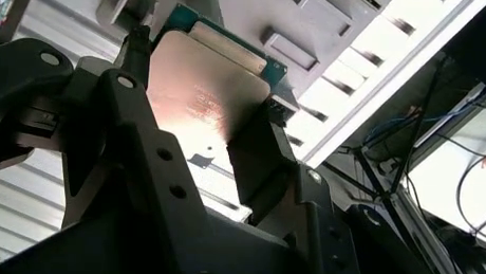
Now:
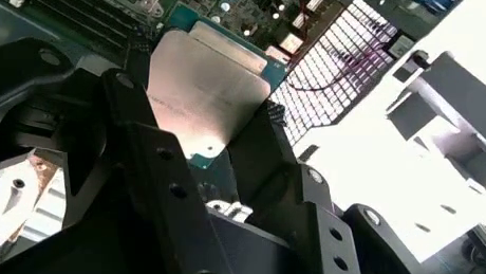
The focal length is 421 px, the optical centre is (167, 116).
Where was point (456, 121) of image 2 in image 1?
hidden
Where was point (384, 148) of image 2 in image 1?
hidden
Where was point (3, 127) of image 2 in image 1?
on the gripper
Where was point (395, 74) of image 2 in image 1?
out of view
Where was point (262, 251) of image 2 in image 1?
on the gripper
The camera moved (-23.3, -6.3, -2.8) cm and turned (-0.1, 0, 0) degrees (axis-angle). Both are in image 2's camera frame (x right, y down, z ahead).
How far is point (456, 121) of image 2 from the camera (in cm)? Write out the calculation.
Match in image 1: hidden, so can't triangulate
Depth ≈ 43.8 cm
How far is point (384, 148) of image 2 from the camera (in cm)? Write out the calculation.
Match in image 1: hidden, so can't triangulate
Depth ≈ 46.8 cm
